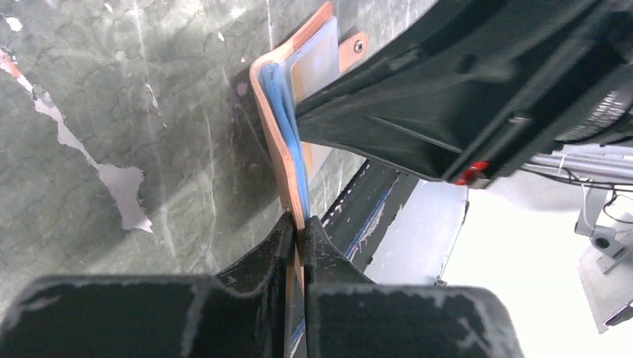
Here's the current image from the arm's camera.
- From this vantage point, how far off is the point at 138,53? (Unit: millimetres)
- About 133 millimetres.
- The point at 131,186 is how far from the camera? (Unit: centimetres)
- Depth: 14.2 centimetres.
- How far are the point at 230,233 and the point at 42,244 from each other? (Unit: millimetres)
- I'd say 92 millimetres.
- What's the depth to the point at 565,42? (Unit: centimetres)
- The camera is 10.6 centimetres from the point at 565,42.
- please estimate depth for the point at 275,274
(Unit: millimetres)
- 80 millimetres.
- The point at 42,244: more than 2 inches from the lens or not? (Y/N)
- Y
